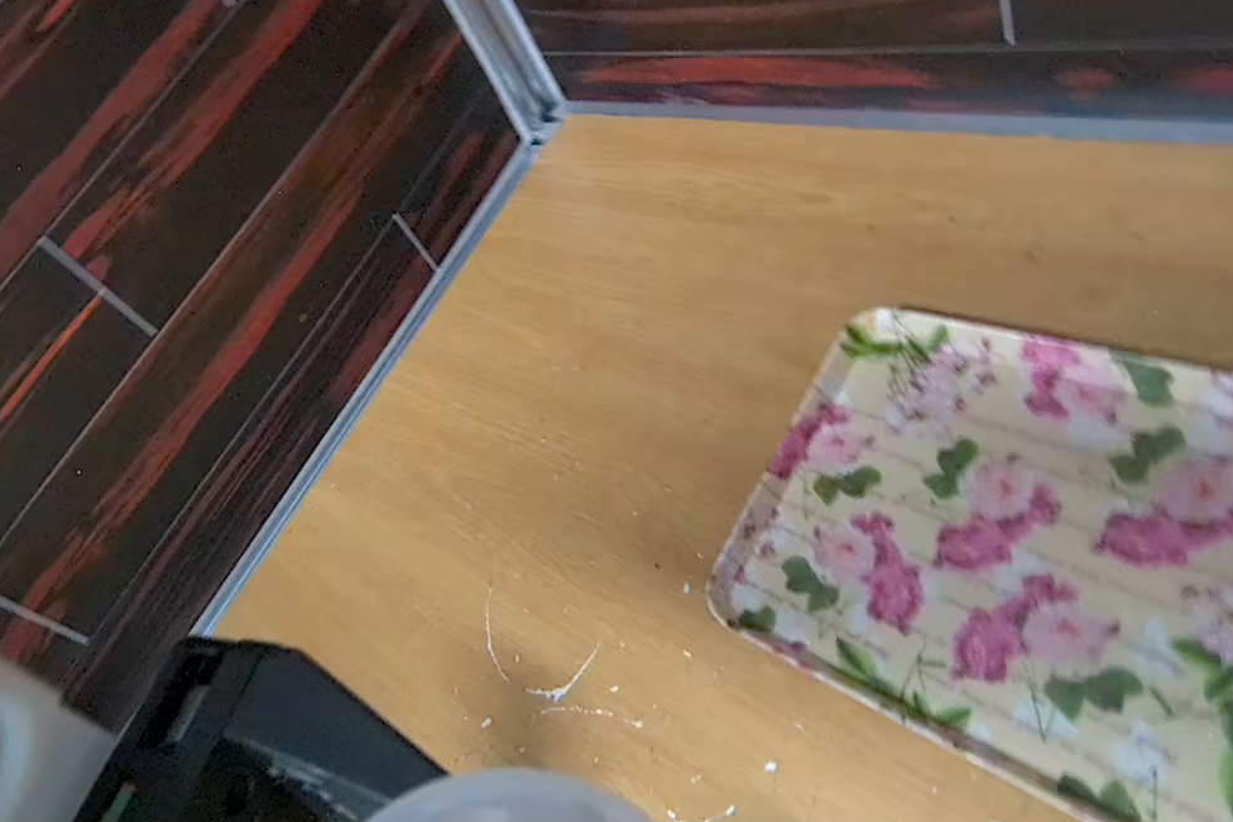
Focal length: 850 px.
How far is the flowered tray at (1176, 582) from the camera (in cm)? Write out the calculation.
Real size ~ 21.4 cm
Edges: (1061, 805), (1189, 365)
Size in the image = sqrt((1189 - 1061)**2 + (805 - 365)**2) = 458 px
Distance = focal length * real size / size in the image = 850 * 21.4 / 458 = 39.7 cm
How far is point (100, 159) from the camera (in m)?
0.634
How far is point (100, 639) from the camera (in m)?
0.733
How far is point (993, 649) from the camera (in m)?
0.408
